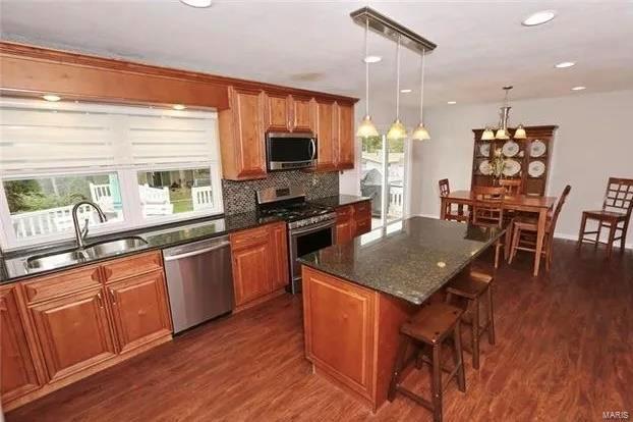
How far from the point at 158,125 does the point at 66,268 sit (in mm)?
1535

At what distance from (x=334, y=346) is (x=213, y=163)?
2.35m

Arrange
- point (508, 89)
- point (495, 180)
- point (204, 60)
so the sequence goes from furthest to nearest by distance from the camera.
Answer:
point (495, 180)
point (508, 89)
point (204, 60)

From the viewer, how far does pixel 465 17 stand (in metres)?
1.81

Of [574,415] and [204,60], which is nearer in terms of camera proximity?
[574,415]

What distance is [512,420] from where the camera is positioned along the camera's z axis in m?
1.80

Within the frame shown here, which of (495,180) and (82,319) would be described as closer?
(82,319)

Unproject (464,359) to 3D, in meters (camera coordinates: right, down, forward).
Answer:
(1.13, 1.13, 2.34)

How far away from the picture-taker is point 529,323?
2760mm

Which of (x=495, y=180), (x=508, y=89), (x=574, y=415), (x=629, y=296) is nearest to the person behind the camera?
(x=574, y=415)

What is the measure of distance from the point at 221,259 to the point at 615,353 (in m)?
3.24

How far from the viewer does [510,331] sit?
2652 millimetres

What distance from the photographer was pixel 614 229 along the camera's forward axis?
13.7 feet

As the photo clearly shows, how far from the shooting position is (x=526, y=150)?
5148 mm

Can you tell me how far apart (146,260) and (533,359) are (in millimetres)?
3046

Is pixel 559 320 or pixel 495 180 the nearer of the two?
pixel 559 320

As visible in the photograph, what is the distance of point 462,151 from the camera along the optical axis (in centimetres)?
601

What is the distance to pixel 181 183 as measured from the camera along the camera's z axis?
10.7 ft

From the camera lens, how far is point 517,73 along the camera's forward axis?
322 cm

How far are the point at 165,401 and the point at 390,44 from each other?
9.63 ft

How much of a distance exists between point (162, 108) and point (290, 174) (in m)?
1.66

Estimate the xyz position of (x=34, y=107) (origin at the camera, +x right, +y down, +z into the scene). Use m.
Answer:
(-2.10, -0.77, 2.27)

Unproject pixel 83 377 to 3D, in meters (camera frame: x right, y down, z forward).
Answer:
(-1.70, 1.21, 2.23)
